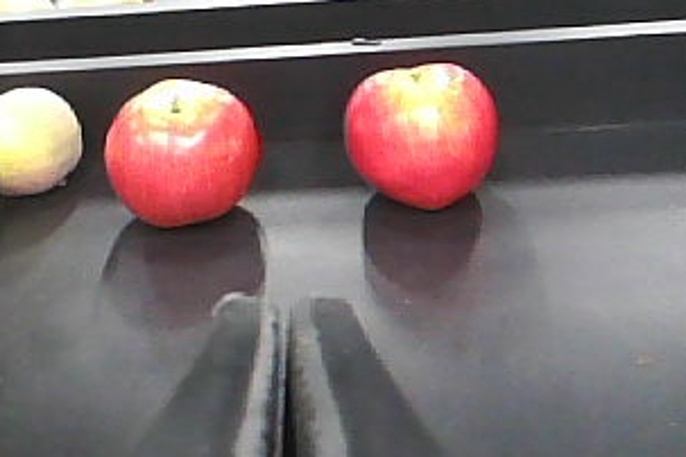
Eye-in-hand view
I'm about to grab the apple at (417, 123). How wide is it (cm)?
Around 10 centimeters across.
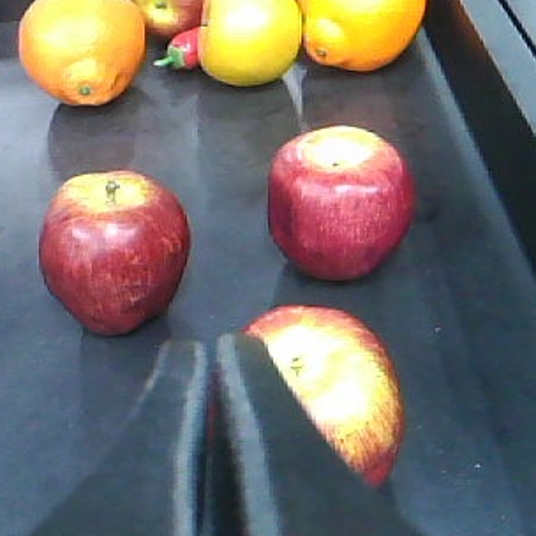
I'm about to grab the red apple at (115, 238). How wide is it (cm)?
Around 7 centimeters across.
